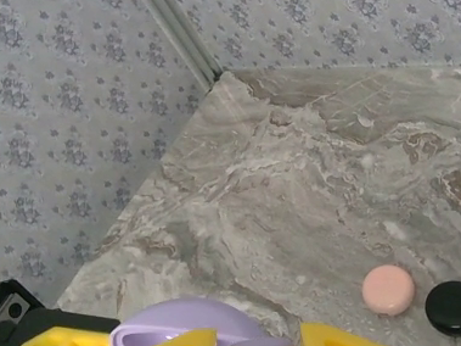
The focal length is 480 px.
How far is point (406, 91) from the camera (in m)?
0.636
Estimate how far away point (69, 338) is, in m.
0.158
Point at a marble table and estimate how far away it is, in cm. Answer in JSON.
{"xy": [374, 169], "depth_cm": 57.5}
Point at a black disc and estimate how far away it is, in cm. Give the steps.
Location: (455, 306)
Opposite edges: (450, 282), (460, 335)
Apparent span = sqrt((460 - 450)^2 + (335 - 282)^2) = 54 px
True span ≈ 4.6 cm
Distance from the camera = focal length * true span / apparent span = 480 * 4.6 / 54 = 40.9 cm
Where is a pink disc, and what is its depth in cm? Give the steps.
Location: (388, 289)
Opposite edges: (362, 284), (413, 295)
Apparent span = sqrt((413 - 362)^2 + (295 - 284)^2) = 52 px
True span ≈ 4.9 cm
Distance from the camera = focal length * true span / apparent span = 480 * 4.9 / 52 = 45.2 cm
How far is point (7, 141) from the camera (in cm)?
68.2
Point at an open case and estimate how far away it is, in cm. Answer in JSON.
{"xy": [173, 325], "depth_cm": 13.1}
